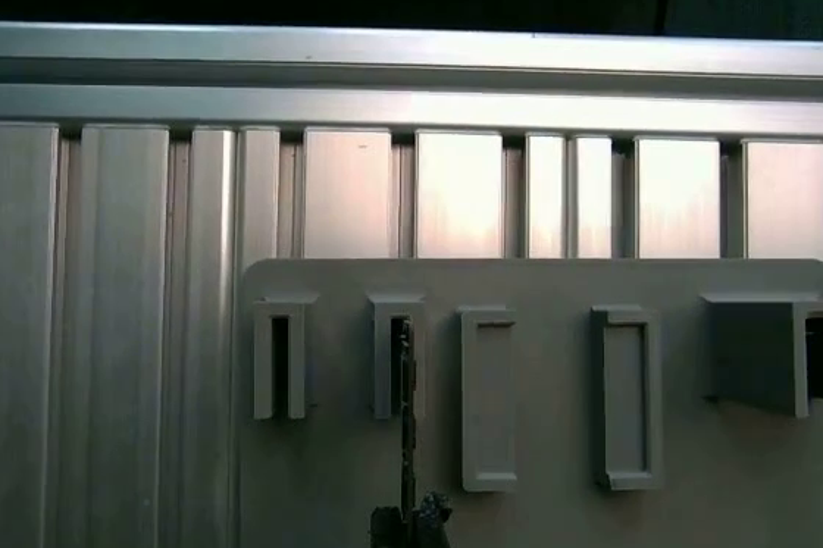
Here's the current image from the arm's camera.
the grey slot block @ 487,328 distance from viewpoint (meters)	0.191
